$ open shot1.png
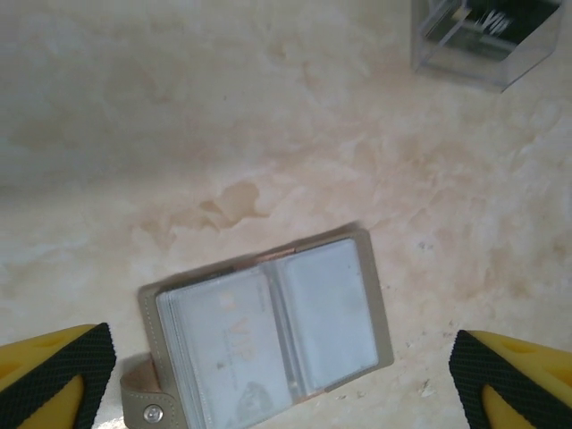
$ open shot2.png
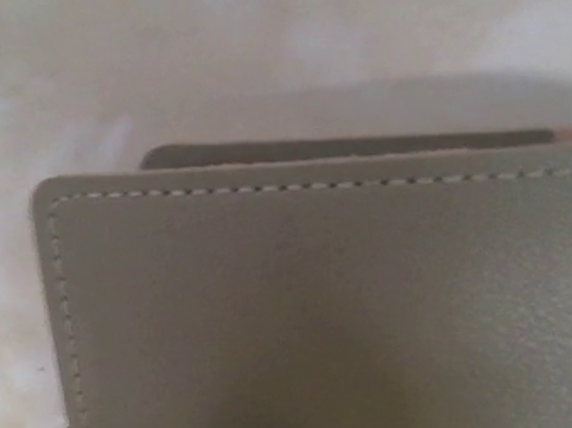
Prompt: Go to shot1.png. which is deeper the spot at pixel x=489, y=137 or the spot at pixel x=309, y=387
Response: The spot at pixel x=489, y=137

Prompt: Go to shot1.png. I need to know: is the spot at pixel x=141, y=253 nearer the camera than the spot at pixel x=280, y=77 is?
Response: Yes

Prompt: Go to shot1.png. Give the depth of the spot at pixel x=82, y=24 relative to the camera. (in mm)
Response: 196 millimeters

